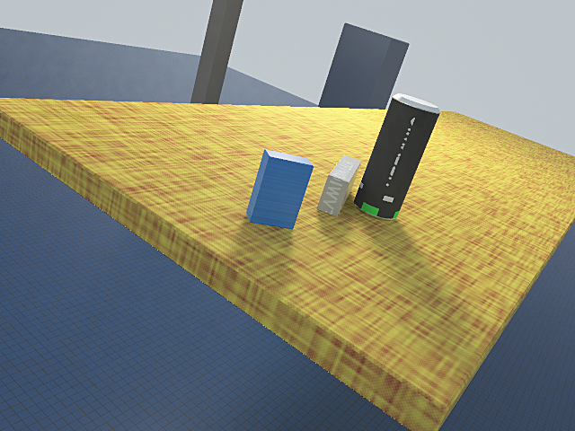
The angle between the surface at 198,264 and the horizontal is 90 deg.
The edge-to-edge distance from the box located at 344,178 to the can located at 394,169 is 0.3in.
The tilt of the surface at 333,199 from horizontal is 90 deg.
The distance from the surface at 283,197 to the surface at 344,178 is 4.0in.
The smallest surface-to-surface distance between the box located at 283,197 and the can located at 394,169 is 4.5in.
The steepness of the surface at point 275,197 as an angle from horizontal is 90 deg.
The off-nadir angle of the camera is 68 deg.
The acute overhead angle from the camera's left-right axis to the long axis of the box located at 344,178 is 75 deg.
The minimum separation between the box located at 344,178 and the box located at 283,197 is 2.3in.
